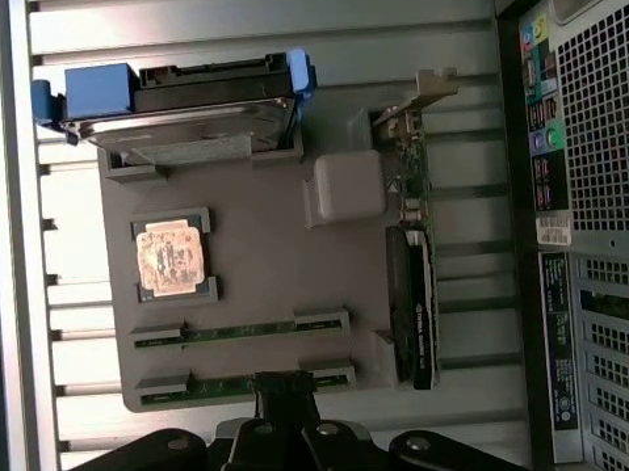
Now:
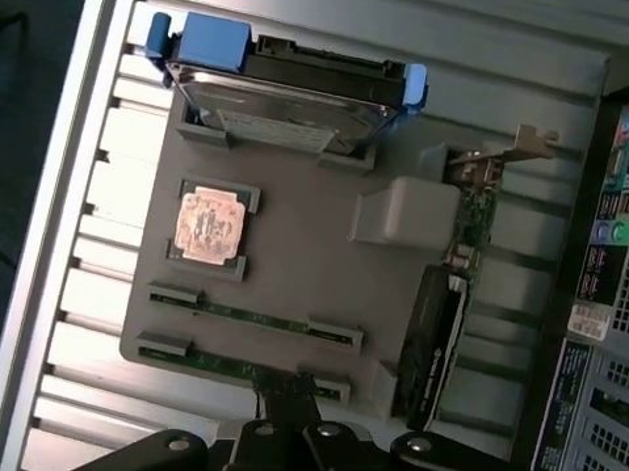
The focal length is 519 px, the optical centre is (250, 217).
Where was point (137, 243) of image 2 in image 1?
[108, 297]
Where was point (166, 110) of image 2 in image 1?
[94, 162]
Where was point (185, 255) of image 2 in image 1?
[156, 293]
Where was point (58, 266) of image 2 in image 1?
[40, 343]
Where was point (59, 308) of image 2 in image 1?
[55, 384]
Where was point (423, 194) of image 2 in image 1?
[346, 167]
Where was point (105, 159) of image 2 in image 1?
[52, 226]
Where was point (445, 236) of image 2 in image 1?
[379, 199]
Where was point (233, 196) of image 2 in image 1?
[183, 222]
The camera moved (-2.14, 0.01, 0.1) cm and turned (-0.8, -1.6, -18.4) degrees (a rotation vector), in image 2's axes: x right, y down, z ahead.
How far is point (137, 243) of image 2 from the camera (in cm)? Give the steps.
Match in image 1: (108, 297)
Lens distortion: small
With the camera's turn undone = (108, 297) rotated by (0.8, 1.6, 18.4) degrees = (107, 243)
Shift in x = 107 - 137 = -30 px
Pixels from centre = 107 - 250 = -143 px
Depth = (focal length × move right - pixels from centre × move ahead) / shift = (519 × (-2.14) - (-143) × 0.1) / (-30) = (-1110.66 - (-14.3)) / (-30) = -1096.36 / (-30) = 36.5 cm
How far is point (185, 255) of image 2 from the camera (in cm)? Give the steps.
Match in image 1: (156, 293)
Lens distortion: small
With the camera's turn undone = (156, 293) rotated by (0.8, 1.6, 18.4) degrees = (153, 254)
Shift in x = 153 - 185 = -32 px
Pixels from centre = 153 - 250 = -97 px
Depth = (focal length × move right - pixels from centre × move ahead) / shift = (519 × (-2.14) - (-97) × 0.1) / (-32) = (-1110.66 - (-9.7)) / (-32) = -1100.96 / (-32) = 34.4 cm
